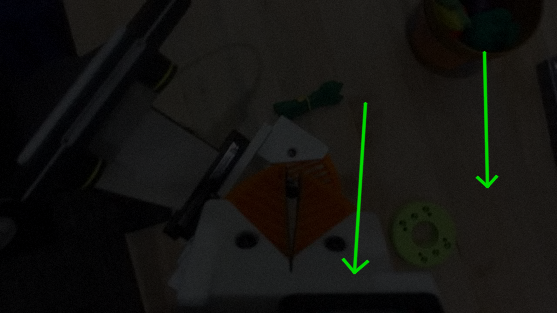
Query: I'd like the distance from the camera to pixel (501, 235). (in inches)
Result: Roughly 18.4 in.
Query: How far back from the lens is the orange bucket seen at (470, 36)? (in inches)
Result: Looks like 15.6 in.
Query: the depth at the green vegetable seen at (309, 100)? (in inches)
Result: I'd estimate 17.4 in.
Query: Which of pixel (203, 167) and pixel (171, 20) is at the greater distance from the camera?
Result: Pixel (203, 167) is farther.
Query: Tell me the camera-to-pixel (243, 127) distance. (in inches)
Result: Looks like 18.2 in.
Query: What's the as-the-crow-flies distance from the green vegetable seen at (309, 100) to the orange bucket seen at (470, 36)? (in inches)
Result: 8.5 in or so.
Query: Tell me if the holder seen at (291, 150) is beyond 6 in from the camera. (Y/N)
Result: Y
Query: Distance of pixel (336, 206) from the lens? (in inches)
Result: Roughly 6.3 in from the viewpoint.
